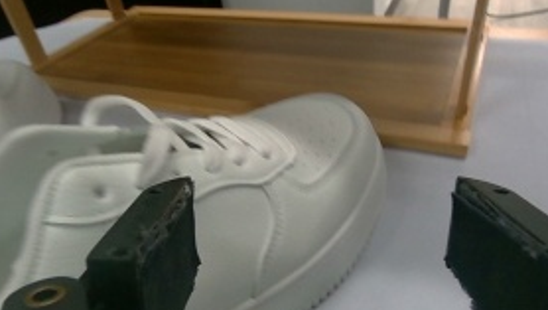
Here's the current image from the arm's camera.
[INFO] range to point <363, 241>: 23 centimeters.
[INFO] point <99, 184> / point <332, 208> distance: 11 centimeters.
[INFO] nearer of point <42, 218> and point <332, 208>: Point <42, 218>.
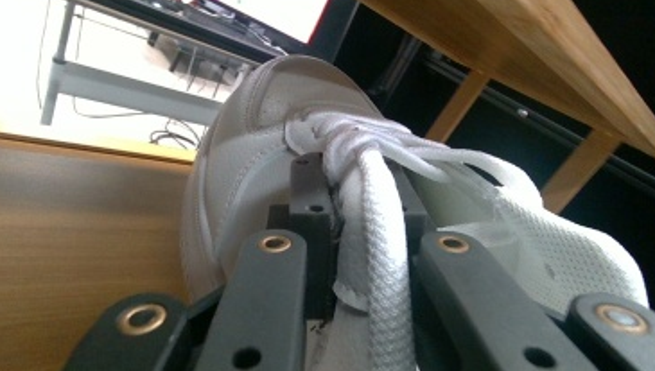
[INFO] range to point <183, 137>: 229 centimeters.
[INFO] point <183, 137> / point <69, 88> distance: 84 centimeters.
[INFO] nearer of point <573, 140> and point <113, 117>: Point <573, 140>.
